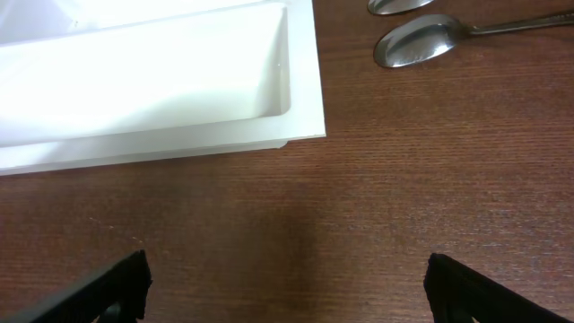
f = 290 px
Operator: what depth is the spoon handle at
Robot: Around 22 centimeters.
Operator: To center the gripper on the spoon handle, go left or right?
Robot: Right.
